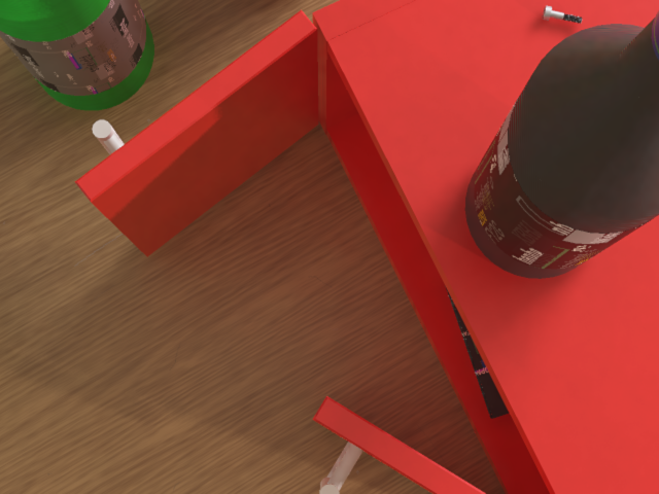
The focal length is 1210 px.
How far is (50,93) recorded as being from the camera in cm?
84.3

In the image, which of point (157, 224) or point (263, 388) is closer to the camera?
point (157, 224)

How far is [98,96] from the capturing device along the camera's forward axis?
32.71 inches

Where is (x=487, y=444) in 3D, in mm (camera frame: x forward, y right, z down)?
(812, 106, 133)

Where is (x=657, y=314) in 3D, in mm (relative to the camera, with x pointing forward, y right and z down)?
(632, 173, 35)

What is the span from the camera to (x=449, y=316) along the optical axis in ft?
2.707

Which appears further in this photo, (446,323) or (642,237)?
(446,323)

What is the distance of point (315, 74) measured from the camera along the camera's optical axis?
735 mm

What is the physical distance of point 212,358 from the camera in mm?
838

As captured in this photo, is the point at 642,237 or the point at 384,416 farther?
the point at 384,416

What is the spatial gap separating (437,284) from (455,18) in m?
0.229

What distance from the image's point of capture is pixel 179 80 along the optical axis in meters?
0.867

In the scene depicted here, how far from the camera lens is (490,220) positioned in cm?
57.4

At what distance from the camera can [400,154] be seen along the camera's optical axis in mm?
644

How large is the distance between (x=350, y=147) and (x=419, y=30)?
0.197 meters

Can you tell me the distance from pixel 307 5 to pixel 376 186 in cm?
14.6

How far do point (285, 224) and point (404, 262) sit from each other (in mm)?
89
